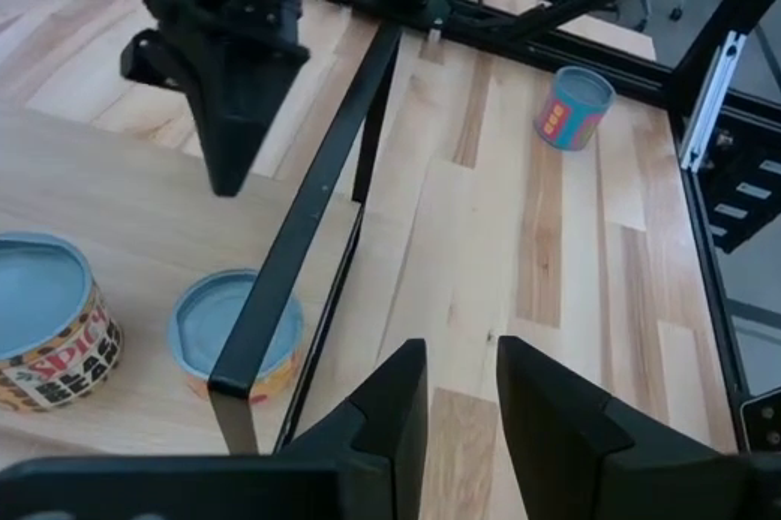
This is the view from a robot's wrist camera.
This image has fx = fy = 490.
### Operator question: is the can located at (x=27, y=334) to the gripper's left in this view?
yes

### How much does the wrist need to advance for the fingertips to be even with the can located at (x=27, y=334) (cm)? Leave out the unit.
8.1

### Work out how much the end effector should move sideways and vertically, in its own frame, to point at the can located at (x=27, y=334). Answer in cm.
left: 17.2; down: 3.6

